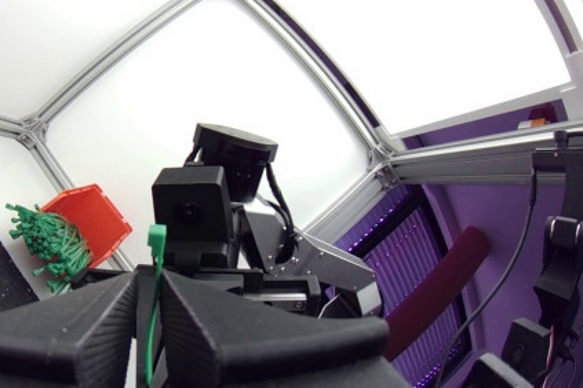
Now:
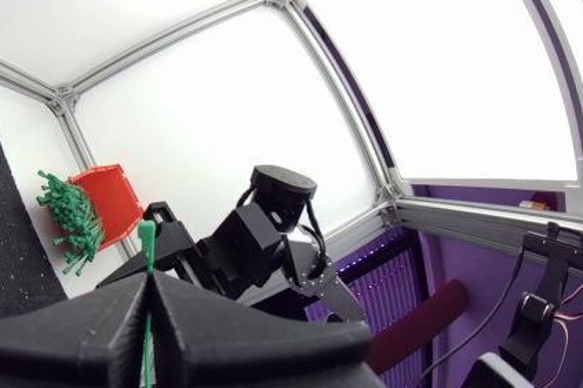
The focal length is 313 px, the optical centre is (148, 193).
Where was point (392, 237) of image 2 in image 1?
[398, 199]
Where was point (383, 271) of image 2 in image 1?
[397, 236]
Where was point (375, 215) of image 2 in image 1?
[372, 179]
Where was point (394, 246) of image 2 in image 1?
[403, 208]
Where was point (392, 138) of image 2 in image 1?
[370, 96]
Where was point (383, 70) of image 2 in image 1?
[344, 28]
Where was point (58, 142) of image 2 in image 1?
[35, 174]
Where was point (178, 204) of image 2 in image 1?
hidden
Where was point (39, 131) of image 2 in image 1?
[11, 166]
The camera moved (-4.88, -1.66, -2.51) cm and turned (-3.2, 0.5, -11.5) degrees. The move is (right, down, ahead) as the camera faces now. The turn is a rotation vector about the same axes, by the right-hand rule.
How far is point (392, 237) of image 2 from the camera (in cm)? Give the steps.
Match in image 1: (398, 199)
Lens distortion: too large to triangulate
Estimated depth ≈ 220.4 cm
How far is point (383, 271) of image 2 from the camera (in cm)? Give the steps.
Match in image 1: (397, 236)
Lens distortion: too large to triangulate
Estimated depth ≈ 217.6 cm
